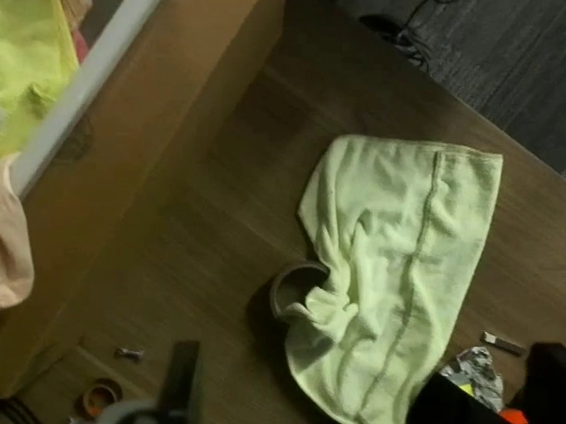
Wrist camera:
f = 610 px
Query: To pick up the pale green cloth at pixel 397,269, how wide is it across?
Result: 0.199 metres
